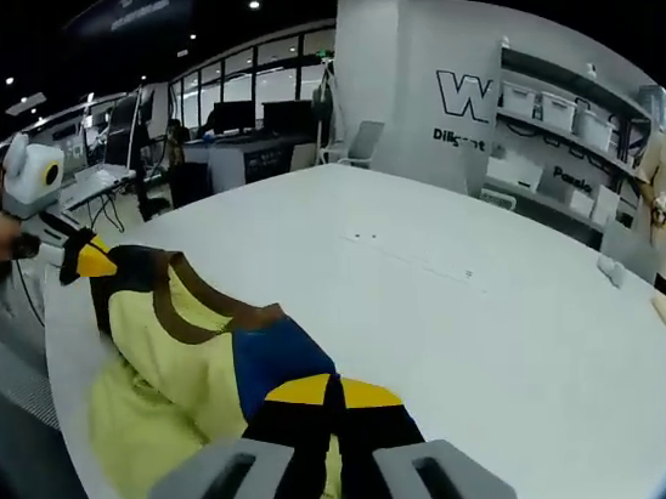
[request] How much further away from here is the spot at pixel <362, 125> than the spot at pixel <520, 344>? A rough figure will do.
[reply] Roughly 76 inches.
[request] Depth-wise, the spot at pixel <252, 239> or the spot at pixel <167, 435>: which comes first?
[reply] Should be the spot at pixel <167, 435>.
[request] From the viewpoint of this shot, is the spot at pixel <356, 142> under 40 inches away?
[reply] no
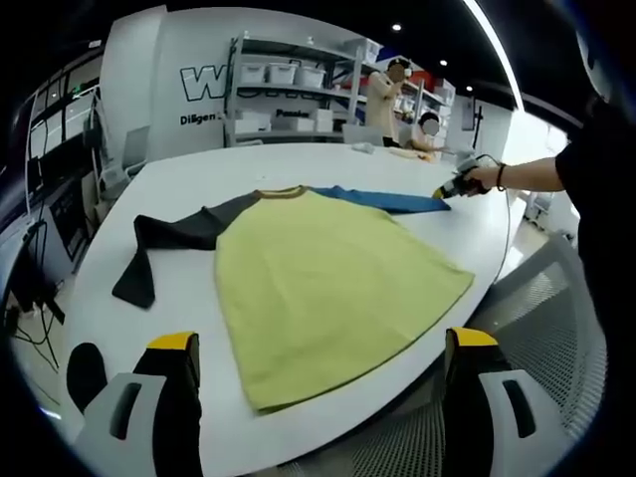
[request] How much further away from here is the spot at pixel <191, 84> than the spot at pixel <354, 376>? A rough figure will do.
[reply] Roughly 59 inches.
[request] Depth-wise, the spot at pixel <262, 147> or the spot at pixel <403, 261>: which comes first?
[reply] Should be the spot at pixel <403, 261>.
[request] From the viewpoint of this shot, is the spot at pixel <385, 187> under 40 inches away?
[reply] yes
